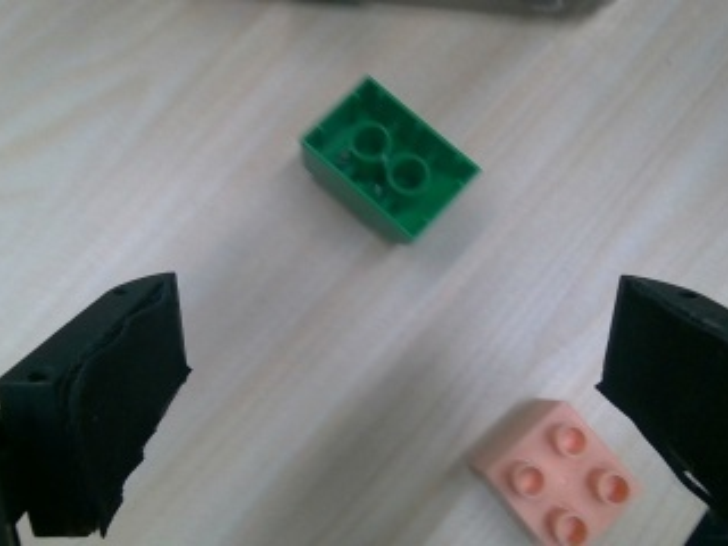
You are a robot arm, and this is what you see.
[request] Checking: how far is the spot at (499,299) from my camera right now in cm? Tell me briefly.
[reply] Around 16.9 cm.
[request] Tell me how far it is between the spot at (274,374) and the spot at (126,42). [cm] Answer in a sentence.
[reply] It comes to 13.8 cm.
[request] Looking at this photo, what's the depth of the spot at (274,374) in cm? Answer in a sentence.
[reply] Its depth is about 16.0 cm.
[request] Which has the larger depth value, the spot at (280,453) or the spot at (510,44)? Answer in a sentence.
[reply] The spot at (510,44) is deeper.
